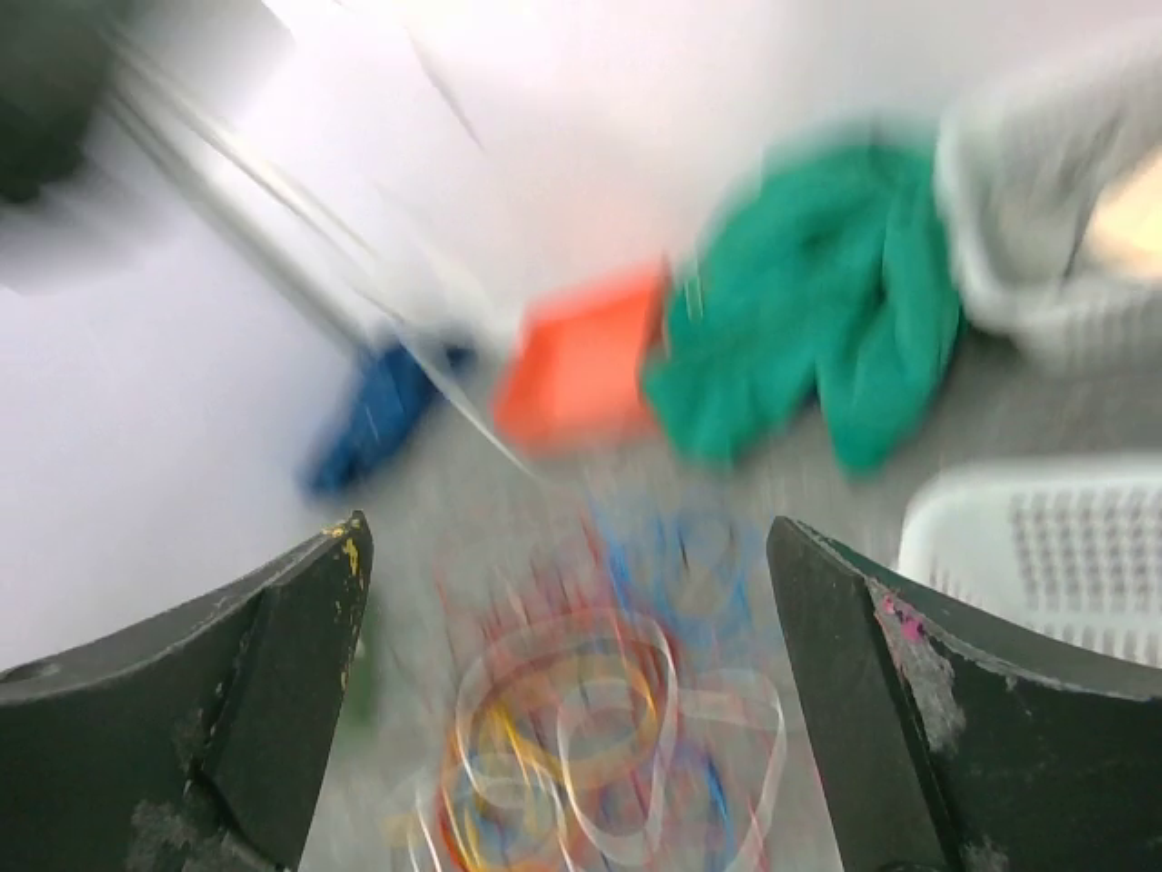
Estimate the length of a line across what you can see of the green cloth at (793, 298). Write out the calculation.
True span ≈ 24.9 cm
Opposite edges: (671, 292), (960, 308)
Span in pixels = √((960 - 671)² + (308 - 292)²) = 289 px
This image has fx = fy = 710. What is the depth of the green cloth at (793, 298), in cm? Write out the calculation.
Distance = focal length · true span / span in pixels = 710 · 24.9 / 289 = 61.2 cm
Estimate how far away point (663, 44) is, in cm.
64.8
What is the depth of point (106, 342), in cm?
83.5
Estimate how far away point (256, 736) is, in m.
0.096
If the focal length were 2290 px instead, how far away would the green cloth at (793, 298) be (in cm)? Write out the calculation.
Distance = focal length · true span / span in pixels = 2290 · 24.9 / 289 = 197.3 cm
